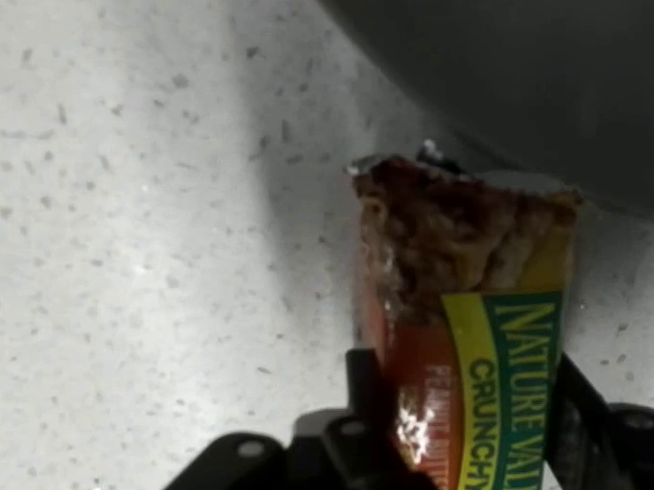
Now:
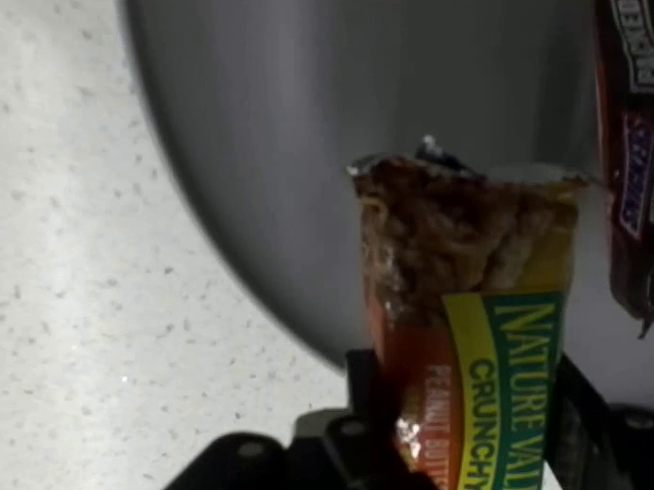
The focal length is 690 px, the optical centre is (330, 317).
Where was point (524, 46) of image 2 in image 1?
out of view
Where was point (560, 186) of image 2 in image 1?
moved
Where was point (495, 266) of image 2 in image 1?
moved
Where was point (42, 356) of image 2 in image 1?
[106, 207]
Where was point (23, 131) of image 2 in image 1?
out of view
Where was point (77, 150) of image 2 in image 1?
out of view
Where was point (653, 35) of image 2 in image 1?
out of view
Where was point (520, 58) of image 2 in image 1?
out of view
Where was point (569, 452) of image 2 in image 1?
on the gripper
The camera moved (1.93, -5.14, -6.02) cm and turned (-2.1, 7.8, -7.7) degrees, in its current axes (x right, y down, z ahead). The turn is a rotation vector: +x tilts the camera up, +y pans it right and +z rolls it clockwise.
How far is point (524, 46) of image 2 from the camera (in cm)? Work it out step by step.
Match in image 1: out of view, so can't triangulate
Depth by eye ≈ 17.9 cm
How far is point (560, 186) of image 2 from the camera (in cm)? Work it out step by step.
Match in image 1: it moved, so can't triangulate
Depth by eye ≈ 13.4 cm
